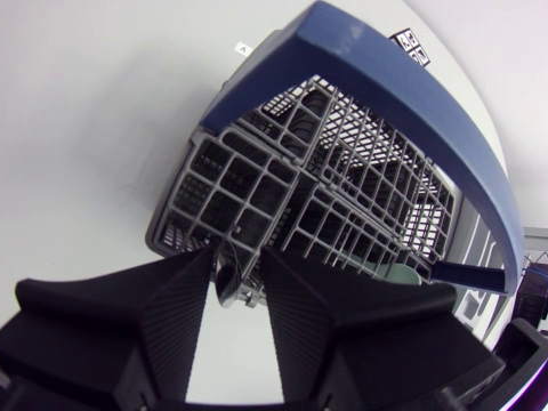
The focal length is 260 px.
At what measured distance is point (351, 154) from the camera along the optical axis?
15.8 cm

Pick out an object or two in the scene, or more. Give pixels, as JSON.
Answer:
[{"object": "basket", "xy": [338, 171]}]

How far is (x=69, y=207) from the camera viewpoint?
0.19m

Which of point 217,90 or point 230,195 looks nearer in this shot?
point 230,195

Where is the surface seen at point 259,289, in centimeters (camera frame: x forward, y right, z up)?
(13.3, -0.7, -4.5)

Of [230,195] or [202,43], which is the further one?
[202,43]

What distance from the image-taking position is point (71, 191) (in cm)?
18.8

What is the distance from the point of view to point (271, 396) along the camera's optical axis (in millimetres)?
277

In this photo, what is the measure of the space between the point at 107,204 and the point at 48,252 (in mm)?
86

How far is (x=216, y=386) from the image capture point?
0.25m

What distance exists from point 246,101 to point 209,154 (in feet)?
0.17

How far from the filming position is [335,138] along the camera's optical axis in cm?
15.4

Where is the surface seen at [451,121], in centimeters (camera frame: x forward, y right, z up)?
(5.0, 4.5, 1.9)

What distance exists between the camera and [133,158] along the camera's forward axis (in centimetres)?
21.0

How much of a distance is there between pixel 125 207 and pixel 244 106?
18.3 centimetres

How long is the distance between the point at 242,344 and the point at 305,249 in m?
0.18

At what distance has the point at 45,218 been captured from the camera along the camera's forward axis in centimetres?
17.7

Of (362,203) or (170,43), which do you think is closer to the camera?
(362,203)
